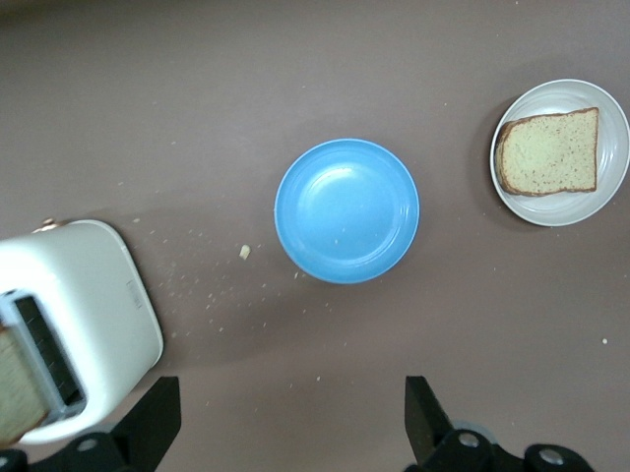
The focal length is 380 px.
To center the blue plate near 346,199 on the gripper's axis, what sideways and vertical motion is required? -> Right: 50 millimetres, up: 87 millimetres.
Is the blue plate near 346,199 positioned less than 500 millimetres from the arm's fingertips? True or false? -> True.
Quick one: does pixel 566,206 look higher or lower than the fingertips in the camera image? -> Higher.
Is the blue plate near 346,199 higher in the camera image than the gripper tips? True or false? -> True.
